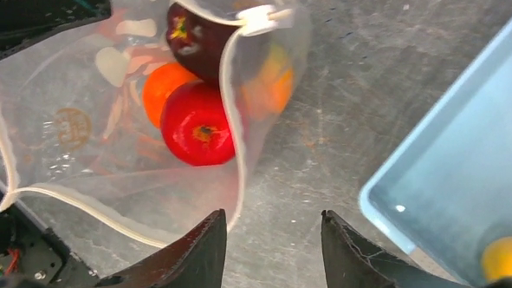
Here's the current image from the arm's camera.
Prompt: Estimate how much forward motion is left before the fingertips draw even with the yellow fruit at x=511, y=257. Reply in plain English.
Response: The approach depth from the fingertips to the yellow fruit at x=511, y=257 is about 0.051 metres.

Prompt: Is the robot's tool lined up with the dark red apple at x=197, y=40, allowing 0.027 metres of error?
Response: nope

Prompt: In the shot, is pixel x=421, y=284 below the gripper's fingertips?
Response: Yep.

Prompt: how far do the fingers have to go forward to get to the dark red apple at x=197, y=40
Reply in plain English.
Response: The dark red apple at x=197, y=40 lies ahead of the gripper tips, along the gripper axis, by 0.149 metres.

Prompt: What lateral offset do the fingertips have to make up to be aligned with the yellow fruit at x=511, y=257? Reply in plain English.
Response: The lateral shift required before the jaws line up with the yellow fruit at x=511, y=257 is 0.212 metres to the right.

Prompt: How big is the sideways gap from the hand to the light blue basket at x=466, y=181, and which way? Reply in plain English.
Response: Centering the tool tip on the light blue basket calls for a sideways translation of 0.199 metres to the right.

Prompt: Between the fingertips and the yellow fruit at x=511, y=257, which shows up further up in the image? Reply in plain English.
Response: The fingertips are further up in the image.

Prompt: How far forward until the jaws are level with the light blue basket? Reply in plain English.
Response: The light blue basket lies ahead of the gripper tips, along the gripper axis, by 0.134 metres.

